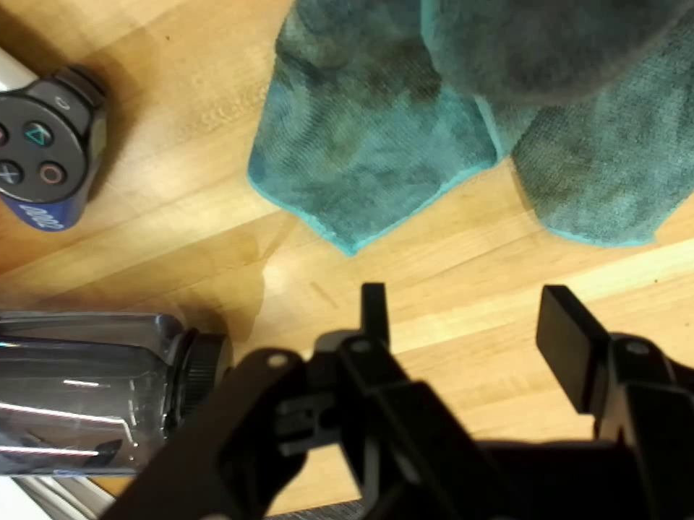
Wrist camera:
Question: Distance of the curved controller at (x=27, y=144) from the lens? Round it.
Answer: 9 inches

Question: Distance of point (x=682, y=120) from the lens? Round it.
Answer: 9 inches

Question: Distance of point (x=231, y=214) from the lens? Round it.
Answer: 11 inches

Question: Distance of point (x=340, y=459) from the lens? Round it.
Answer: 17 inches

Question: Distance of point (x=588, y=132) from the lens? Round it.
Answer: 9 inches

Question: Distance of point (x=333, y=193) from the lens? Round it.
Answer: 10 inches

